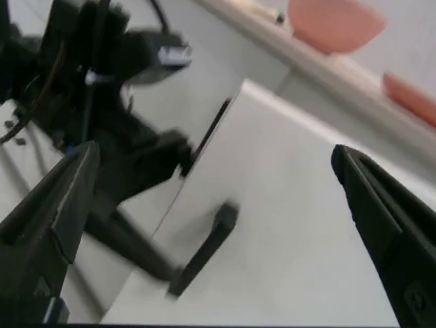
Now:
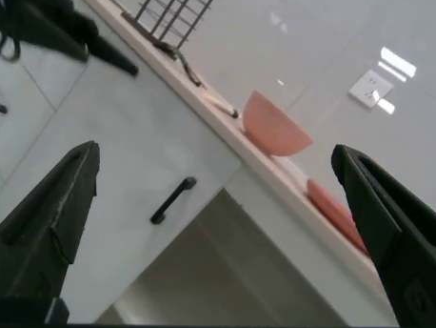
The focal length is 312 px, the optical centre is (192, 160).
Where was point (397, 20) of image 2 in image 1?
out of view
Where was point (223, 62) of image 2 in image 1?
out of view
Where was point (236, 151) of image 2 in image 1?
[283, 54]
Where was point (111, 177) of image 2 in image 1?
[150, 117]
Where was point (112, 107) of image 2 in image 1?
hidden
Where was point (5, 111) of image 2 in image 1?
hidden
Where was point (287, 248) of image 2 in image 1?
hidden
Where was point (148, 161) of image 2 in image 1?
[184, 91]
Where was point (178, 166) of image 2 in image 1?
[217, 89]
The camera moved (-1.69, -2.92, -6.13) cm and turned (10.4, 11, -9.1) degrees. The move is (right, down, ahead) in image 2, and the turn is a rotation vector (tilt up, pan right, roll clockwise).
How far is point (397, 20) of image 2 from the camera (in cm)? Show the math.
In image 1: out of view, so can't triangulate
Estimated depth: about 90.0 cm
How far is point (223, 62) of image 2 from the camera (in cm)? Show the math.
In image 1: out of view, so can't triangulate
Estimated depth: about 113.4 cm
